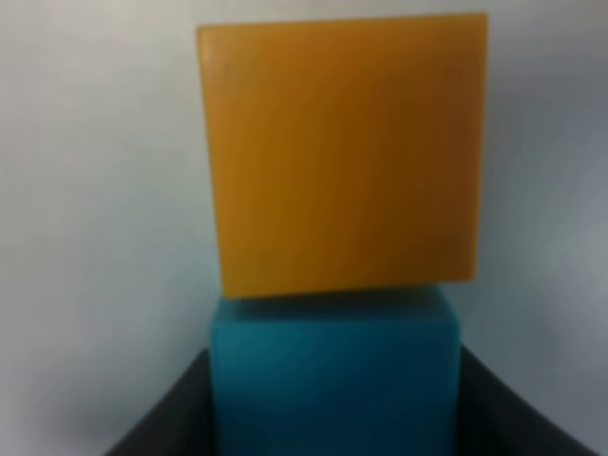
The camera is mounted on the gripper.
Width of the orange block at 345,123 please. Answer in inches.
1.7 in
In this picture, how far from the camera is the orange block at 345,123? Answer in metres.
0.092 m
